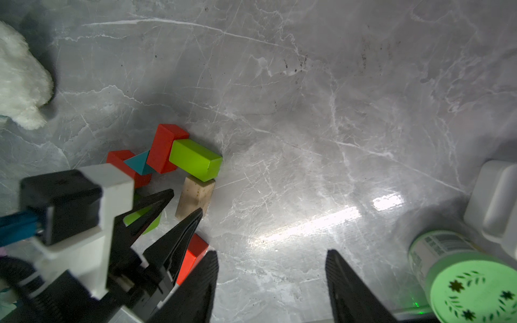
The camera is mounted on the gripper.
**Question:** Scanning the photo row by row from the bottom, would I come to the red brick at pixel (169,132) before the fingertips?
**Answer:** No.

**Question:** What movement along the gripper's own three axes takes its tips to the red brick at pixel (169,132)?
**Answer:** Left: 127 mm, up: 9 mm, forward: 167 mm.

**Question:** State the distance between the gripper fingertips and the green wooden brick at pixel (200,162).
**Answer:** 165 mm.

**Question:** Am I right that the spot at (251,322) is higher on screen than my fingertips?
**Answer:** No.

